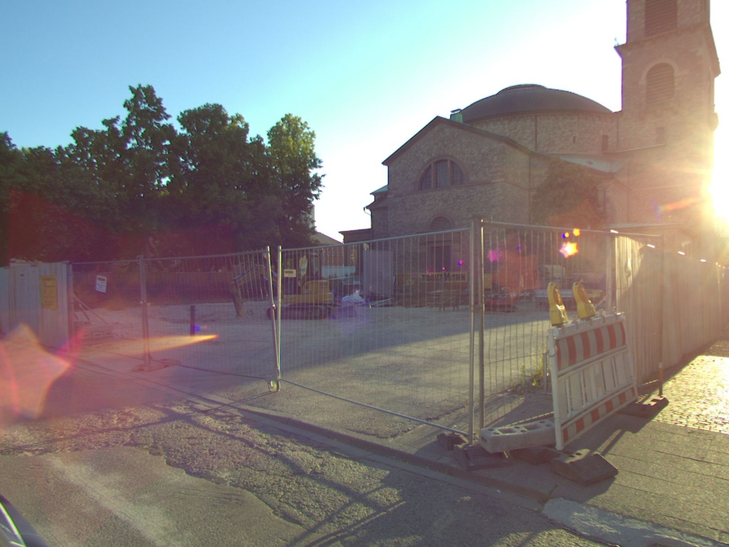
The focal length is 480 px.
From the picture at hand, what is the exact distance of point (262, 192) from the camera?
52.7m

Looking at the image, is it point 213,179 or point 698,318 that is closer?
point 698,318

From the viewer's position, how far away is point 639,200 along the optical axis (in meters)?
54.6

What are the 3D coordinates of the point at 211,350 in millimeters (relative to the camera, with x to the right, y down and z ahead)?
(-3261, 1589, 10276)

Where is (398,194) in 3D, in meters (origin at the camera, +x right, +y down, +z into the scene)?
(4.28, -9.53, 59.08)

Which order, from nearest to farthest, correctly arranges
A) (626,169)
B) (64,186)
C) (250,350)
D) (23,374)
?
(23,374) → (250,350) → (64,186) → (626,169)

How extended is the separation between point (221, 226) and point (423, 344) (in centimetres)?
2749

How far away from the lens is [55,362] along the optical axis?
31.9 feet

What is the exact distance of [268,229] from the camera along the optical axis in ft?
123

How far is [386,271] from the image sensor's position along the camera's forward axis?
3350 centimetres

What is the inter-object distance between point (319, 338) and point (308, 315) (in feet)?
20.9

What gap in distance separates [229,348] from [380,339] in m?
3.36

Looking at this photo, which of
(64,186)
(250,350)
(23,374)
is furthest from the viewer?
(64,186)

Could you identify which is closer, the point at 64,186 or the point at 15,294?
the point at 15,294

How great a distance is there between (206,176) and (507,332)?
30721mm

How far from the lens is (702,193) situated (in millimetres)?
50899

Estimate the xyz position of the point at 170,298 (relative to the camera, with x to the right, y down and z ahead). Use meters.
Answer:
(-13.80, 1.70, 34.45)

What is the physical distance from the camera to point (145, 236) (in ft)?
117

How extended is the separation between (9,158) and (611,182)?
51260 mm

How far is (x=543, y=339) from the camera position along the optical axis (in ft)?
36.1

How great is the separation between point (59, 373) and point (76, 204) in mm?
21990

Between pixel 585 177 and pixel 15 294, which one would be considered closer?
pixel 15 294

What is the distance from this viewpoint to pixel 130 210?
33472mm
